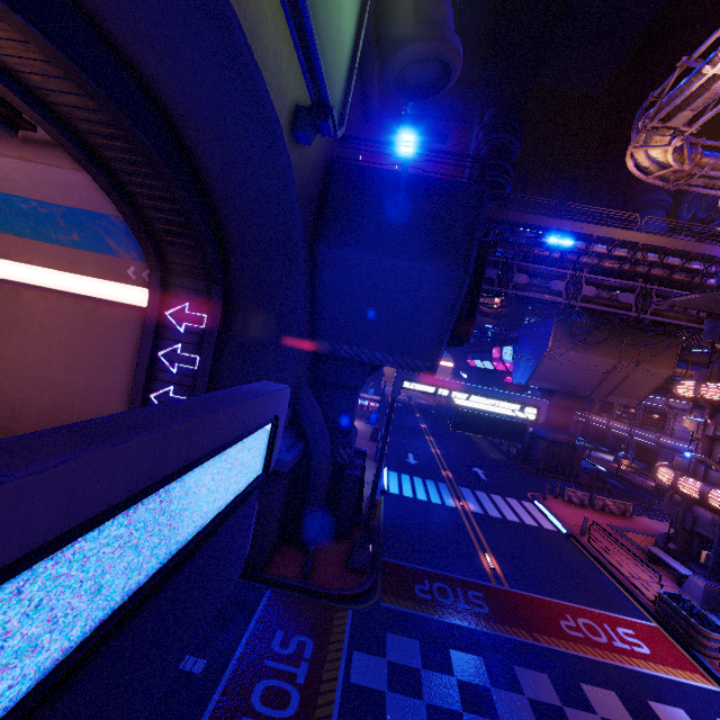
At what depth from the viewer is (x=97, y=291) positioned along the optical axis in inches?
516

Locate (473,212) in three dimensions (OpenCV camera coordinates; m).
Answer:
(3.46, -4.53, 11.03)

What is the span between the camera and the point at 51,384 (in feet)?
42.2

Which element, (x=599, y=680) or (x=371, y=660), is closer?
(x=371, y=660)

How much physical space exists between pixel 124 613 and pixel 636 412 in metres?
60.7

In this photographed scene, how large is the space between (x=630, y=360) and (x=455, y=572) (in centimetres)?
2276

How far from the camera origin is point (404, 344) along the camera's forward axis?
539 inches

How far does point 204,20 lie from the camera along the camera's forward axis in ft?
17.1

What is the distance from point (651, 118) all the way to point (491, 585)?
87.3 ft

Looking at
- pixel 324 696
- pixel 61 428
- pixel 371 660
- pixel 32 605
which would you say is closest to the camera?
pixel 32 605

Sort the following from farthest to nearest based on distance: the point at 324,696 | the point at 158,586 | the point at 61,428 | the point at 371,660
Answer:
the point at 371,660, the point at 324,696, the point at 158,586, the point at 61,428

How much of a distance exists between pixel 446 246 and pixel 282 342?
6.01 meters

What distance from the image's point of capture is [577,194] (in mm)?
74562

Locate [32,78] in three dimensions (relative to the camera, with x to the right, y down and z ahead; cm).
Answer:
(-595, -511, 653)

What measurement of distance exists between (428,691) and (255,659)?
14.1ft

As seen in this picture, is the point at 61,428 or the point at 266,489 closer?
the point at 61,428

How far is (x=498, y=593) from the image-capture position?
13.4 meters

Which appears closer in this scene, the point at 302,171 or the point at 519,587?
the point at 302,171

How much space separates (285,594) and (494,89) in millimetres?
79736

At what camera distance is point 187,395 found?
12094 mm

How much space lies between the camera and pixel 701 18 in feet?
177

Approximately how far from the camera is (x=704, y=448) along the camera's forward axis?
698 inches

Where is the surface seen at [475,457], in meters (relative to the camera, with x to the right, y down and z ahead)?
(10.80, 9.11, 33.72)
